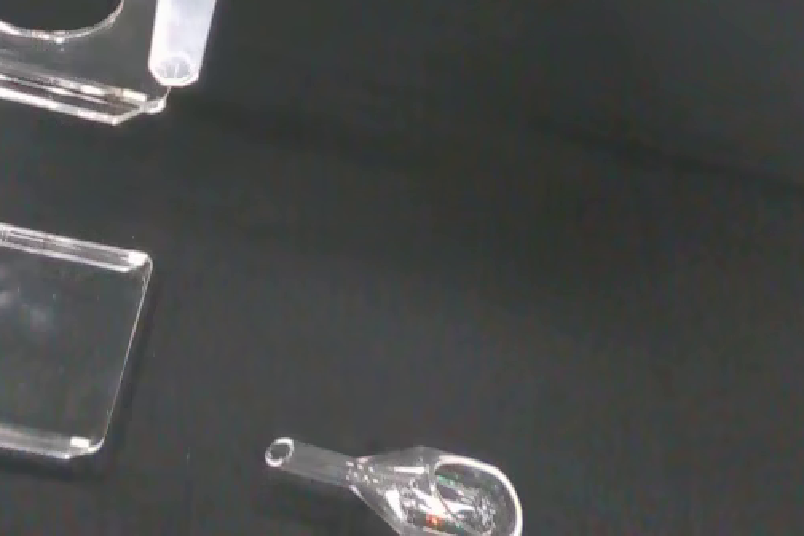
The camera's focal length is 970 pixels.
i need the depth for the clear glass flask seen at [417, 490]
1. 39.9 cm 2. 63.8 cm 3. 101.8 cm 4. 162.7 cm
1
